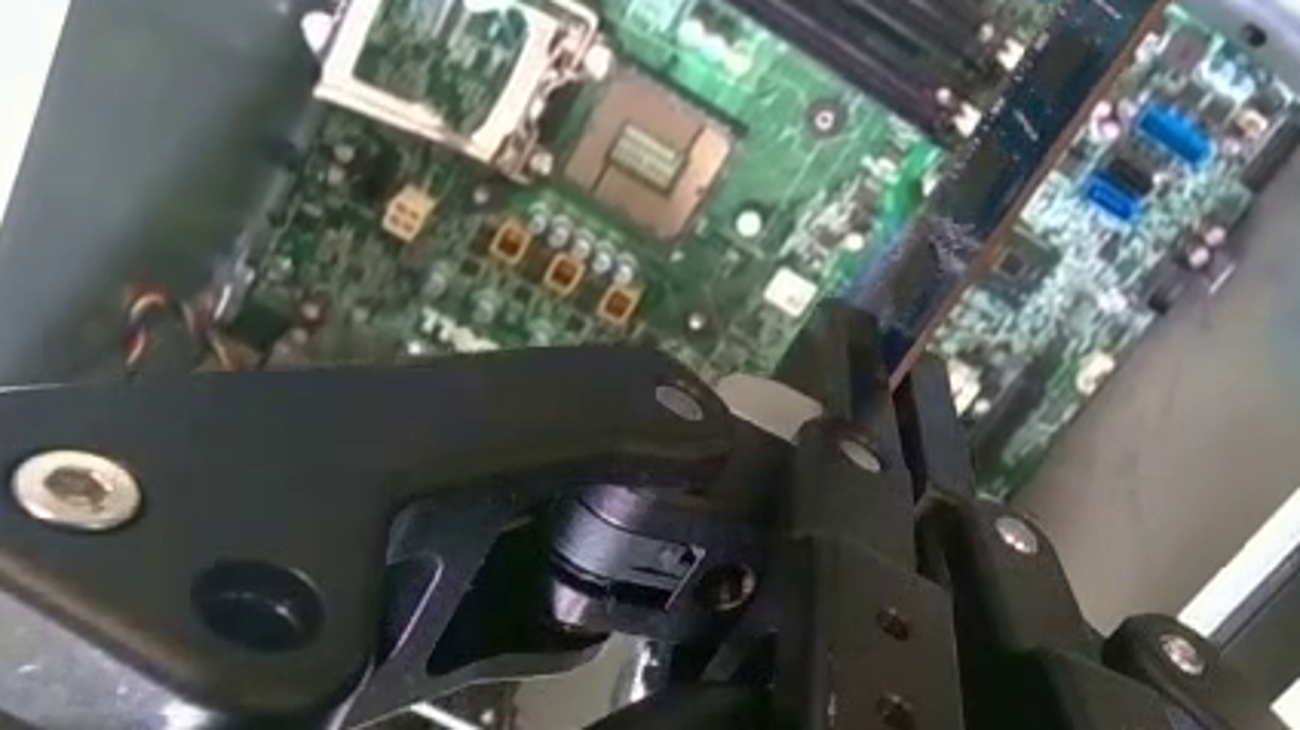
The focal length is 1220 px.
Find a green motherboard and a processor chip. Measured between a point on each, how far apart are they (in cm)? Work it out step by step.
Green motherboard: pixel (571, 145), depth ≈ 35.6 cm
Processor chip: pixel (654, 151), depth ≈ 35.8 cm
Offset across the image ≈ 2.4 cm
Depth offset = 35.8 - 35.6 = 0.2 cm
Total distance = √(offset across the image² + depth offset²) = √(2.4² + 0.2²) = 2.4 cm
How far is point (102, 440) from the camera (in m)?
0.074
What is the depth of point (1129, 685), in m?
0.098
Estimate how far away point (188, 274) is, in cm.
35.1
